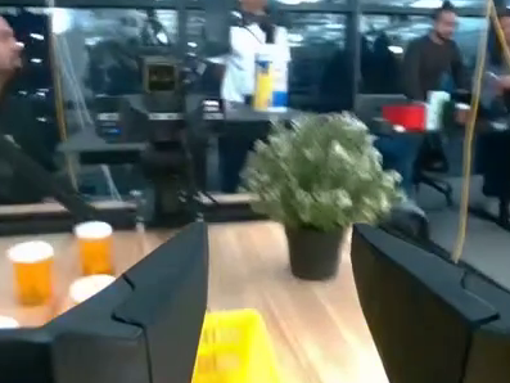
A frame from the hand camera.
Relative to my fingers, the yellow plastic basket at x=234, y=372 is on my left.
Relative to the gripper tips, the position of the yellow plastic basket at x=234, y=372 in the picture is lower.
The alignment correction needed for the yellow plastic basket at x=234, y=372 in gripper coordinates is 22mm to the left and 254mm down.
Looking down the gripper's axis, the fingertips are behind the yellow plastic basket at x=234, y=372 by 195mm.
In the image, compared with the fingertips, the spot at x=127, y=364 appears lower.
